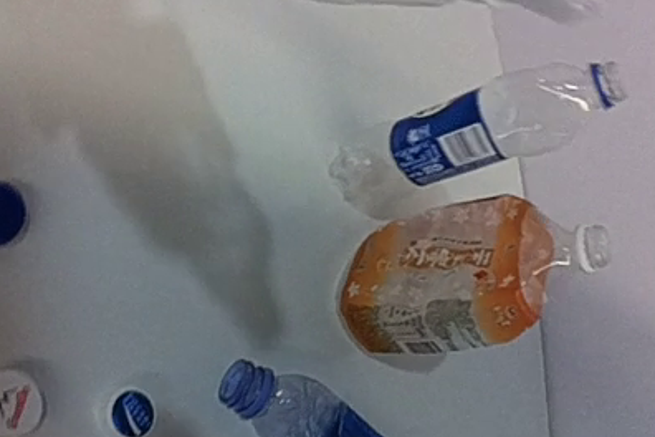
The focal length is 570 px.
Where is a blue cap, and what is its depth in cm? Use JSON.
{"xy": [248, 386], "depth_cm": 31.9}
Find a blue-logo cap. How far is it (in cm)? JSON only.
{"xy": [131, 408], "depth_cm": 26.5}
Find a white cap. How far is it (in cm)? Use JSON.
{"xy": [9, 394], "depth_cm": 21.9}
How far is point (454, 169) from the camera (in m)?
0.396
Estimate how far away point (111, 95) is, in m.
0.308
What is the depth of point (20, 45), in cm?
26.5
